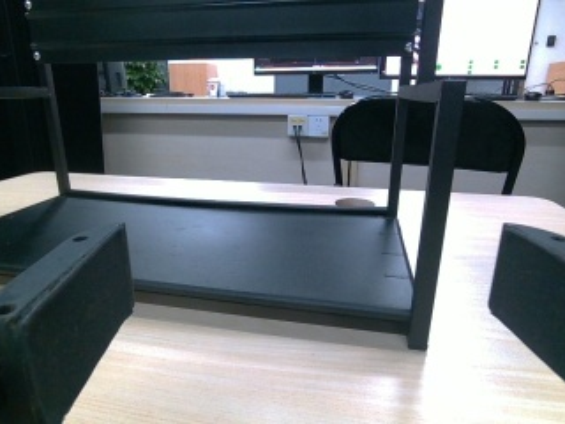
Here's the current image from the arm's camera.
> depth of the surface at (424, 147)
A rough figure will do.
99 cm
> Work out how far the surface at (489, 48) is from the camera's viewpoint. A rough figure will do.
162 cm
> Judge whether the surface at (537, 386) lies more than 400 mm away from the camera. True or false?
false
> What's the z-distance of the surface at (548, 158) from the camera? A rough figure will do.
146 cm
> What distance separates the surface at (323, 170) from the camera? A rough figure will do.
164 cm
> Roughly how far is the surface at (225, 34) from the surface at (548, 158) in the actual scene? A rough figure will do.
154 cm
